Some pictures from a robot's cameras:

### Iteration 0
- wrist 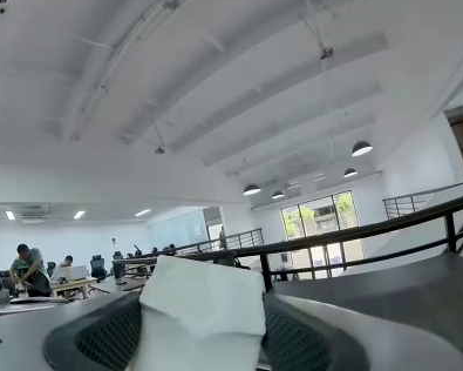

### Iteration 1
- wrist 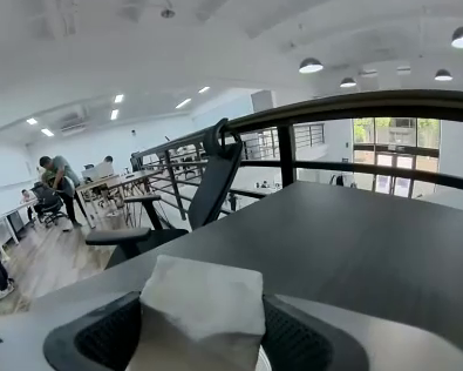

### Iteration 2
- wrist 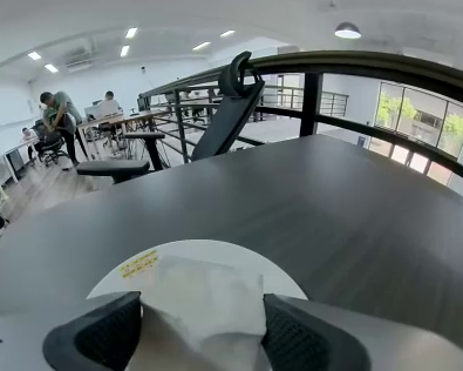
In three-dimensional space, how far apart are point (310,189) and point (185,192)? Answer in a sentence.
Point (185,192) lies at a distance from point (310,189) of about 0.18 m.
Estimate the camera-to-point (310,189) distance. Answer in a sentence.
Measured from the camera, point (310,189) is 0.26 m away.
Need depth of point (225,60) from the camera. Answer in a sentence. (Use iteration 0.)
The distance from the camera to point (225,60) is 2.57 m.
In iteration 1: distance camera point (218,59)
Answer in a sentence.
Point (218,59) is at a depth of 3.94 m.
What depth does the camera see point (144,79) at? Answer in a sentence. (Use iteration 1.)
The distance from the camera to point (144,79) is 3.00 m.
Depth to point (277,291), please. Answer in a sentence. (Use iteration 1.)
The z-distance from the camera to point (277,291) is 0.21 m.
